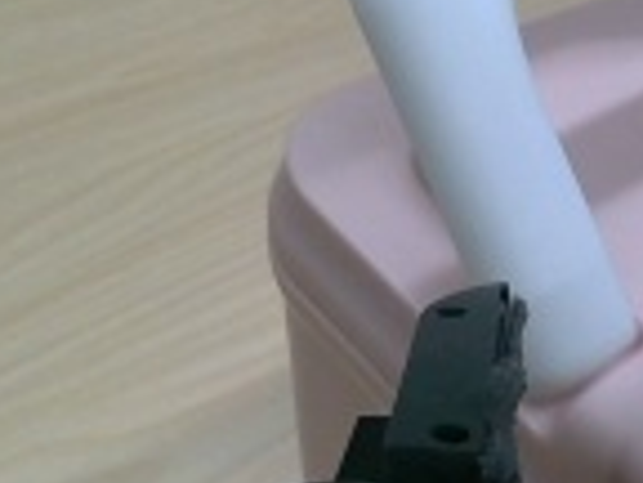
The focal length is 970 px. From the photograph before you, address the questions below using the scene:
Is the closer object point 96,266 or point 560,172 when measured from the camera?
point 560,172

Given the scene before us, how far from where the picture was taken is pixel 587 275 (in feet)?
0.387

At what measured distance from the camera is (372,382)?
16.0 centimetres

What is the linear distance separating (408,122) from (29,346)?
0.238 meters

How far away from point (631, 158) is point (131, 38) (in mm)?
353

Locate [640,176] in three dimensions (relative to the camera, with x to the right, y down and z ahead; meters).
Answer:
(0.052, -0.011, 0.154)

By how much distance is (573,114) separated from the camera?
167 millimetres

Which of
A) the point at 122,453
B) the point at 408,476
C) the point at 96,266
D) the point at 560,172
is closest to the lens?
the point at 408,476

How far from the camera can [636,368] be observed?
0.115 meters

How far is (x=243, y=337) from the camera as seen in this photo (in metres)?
0.337

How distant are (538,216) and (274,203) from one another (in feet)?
0.223

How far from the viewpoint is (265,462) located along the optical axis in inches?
11.76

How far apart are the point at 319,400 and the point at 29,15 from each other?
351 millimetres

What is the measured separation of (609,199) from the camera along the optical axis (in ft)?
0.493

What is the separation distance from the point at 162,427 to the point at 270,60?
0.208m

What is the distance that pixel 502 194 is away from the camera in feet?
0.399

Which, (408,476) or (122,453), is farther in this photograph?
(122,453)

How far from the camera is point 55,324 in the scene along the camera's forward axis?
34.5cm

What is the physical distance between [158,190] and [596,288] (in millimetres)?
295

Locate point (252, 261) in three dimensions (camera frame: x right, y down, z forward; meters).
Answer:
(-0.023, 0.008, 0.364)

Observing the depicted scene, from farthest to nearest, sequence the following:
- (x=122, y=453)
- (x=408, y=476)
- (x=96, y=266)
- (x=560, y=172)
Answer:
(x=96, y=266) > (x=122, y=453) > (x=560, y=172) > (x=408, y=476)

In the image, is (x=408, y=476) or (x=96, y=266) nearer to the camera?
(x=408, y=476)

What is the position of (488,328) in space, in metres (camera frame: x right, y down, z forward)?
(0.016, 0.008, 0.093)
